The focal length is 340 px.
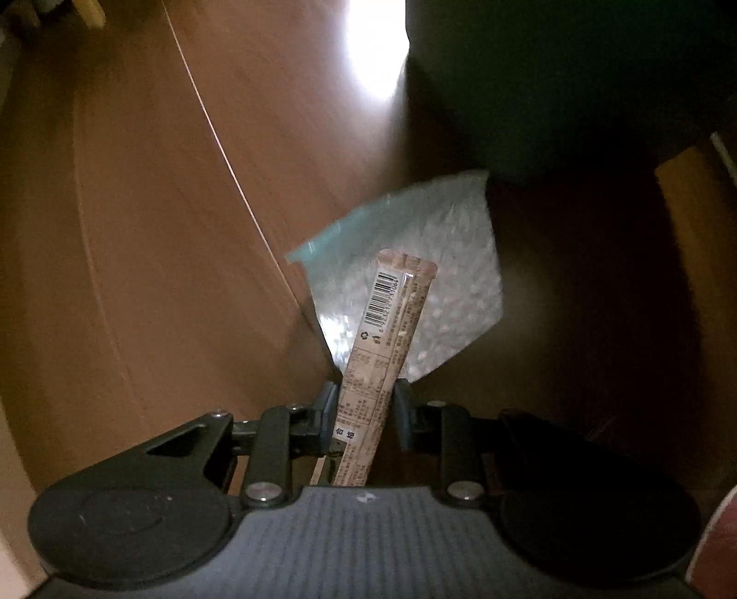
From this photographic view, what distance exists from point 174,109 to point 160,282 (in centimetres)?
16.9

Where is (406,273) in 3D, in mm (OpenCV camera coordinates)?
(13, -11, 131)

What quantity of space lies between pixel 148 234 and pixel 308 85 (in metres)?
0.181

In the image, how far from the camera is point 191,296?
22.7cm

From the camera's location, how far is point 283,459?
0.071m

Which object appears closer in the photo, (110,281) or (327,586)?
(327,586)

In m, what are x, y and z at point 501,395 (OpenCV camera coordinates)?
(0.084, 0.060, 0.206)

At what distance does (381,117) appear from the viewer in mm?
235

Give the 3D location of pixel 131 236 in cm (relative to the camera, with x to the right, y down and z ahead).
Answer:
(-20.3, -5.5, 23.6)

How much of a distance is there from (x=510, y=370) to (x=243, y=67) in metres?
0.338

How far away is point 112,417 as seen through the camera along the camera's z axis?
220 millimetres

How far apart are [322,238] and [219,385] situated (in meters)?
0.125

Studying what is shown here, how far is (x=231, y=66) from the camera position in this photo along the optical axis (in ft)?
0.826

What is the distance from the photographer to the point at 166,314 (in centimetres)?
22.7

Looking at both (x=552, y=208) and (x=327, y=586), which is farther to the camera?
(x=552, y=208)

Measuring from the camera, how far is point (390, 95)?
0.776 ft

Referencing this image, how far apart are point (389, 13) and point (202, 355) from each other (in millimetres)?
349

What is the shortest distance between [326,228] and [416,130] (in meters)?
0.100

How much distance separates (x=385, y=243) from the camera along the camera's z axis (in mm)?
218

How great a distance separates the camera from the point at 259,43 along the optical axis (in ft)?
0.834
